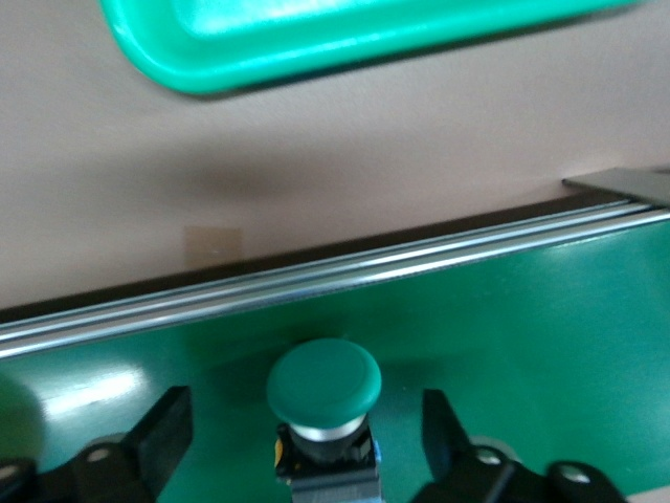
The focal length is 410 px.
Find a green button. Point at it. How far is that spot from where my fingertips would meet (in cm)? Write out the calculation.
Where the fingertips would meet: pixel (310, 400), depth ≈ 16.4 cm
Green button: pixel (325, 383), depth ≈ 14.9 cm
Forward = object depth - fingertip depth = 14.9 - 16.4 = -1.5 cm
Right of the fingertips ≈ 0.6 cm
Down from the fingertips ≈ -1.2 cm
Total distance = √(forward² + right² + down²) = √((-1.5)² + 0.6² + (-1.2)²) = 2.0 cm
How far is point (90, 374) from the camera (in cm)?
14.6
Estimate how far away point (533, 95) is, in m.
0.203
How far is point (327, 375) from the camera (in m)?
0.151
